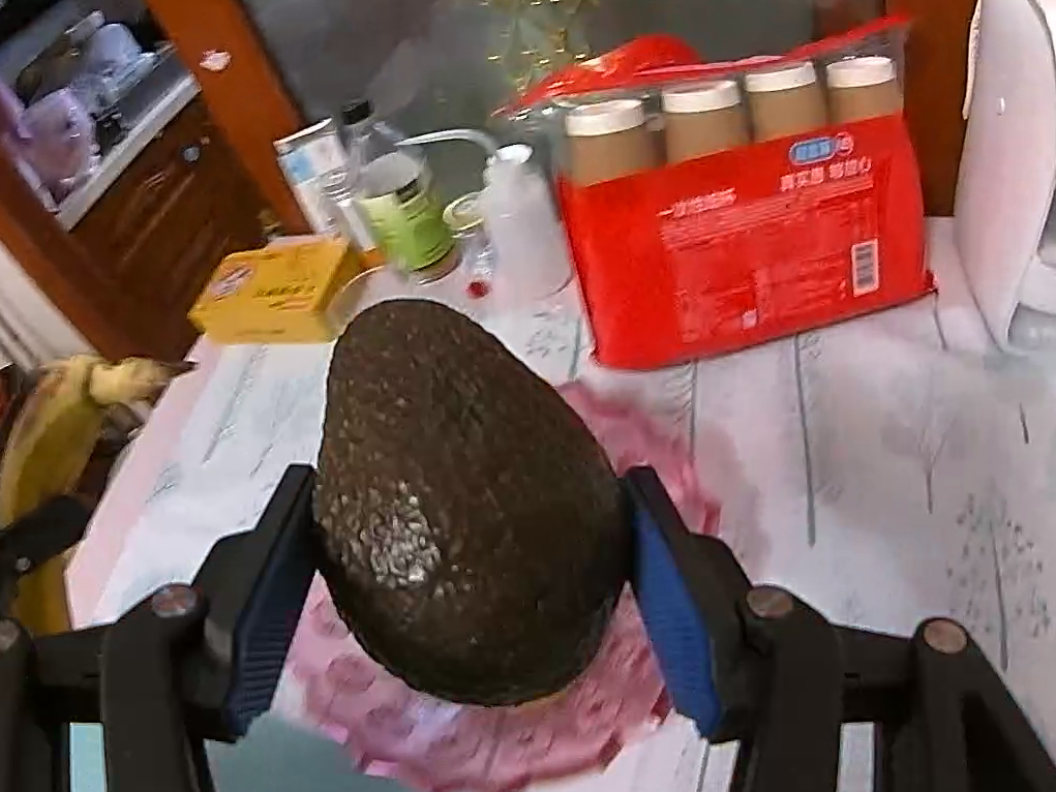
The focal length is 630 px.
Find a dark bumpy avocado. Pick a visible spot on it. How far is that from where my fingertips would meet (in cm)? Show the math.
Where the fingertips would meet: at (475, 485), depth ≈ 12.9 cm
Dark bumpy avocado: at (470, 516), depth ≈ 9.4 cm
Ahead = object depth − fingertip depth = 9.4 − 12.9 = -3.5 cm
Right of the fingertips ≈ -0.1 cm
Down from the fingertips ≈ -0.5 cm
Total distance = √(ahead² + right² + down²) = √((-3.5)² + (-0.1)² + (-0.5)²) = 3.5 cm
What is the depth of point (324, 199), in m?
0.639
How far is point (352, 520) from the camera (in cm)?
9.9
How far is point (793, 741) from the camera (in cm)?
5.0
